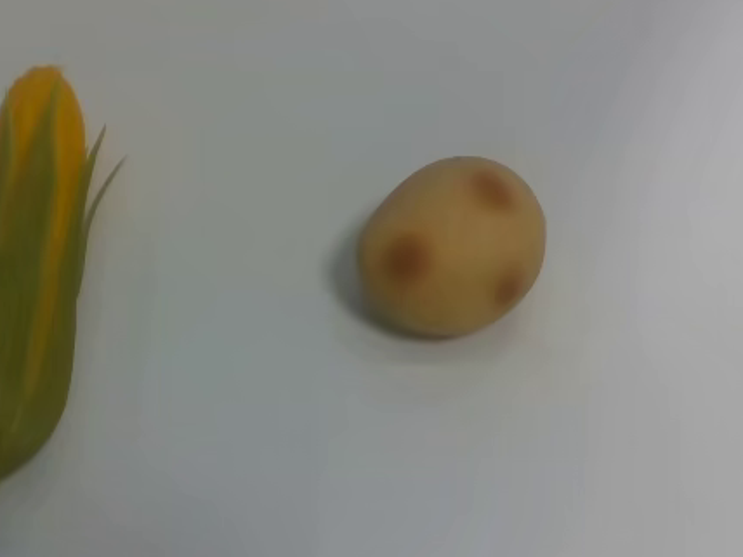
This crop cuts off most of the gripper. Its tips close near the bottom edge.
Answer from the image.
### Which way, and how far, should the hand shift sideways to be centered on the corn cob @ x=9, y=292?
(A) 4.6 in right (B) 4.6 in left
(B)

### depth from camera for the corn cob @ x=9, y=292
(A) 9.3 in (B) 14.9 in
(B)

